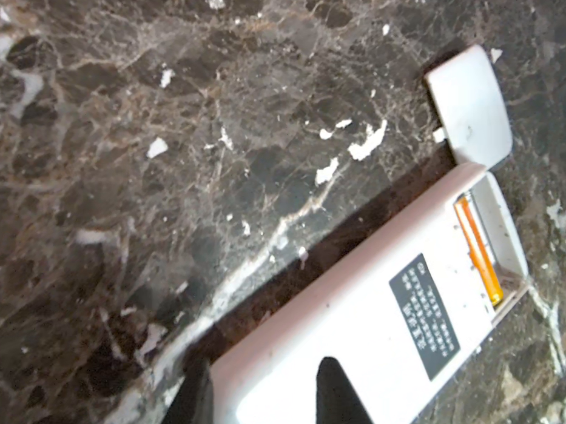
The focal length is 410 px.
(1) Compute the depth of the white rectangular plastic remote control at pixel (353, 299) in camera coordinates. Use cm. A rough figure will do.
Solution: 13
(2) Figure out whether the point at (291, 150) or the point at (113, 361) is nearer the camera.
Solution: point at (113, 361)
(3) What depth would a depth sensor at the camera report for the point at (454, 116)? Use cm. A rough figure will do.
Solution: 17
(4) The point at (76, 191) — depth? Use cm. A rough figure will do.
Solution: 11
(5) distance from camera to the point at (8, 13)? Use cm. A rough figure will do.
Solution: 10
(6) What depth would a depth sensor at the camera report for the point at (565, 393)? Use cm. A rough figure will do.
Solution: 22
